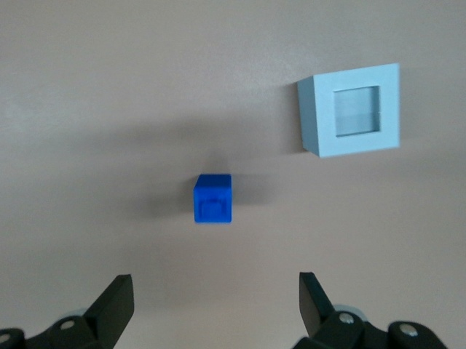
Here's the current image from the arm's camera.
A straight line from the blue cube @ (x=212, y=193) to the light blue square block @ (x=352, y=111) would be 7.0 inches long.
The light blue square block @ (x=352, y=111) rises 3.1 inches from the tabletop.
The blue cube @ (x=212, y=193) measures 1.7 inches across.
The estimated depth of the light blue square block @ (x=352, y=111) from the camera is 12.0 inches.
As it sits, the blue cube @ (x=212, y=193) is 3.0 inches tall.
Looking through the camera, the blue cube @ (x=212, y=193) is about 12.5 inches away.
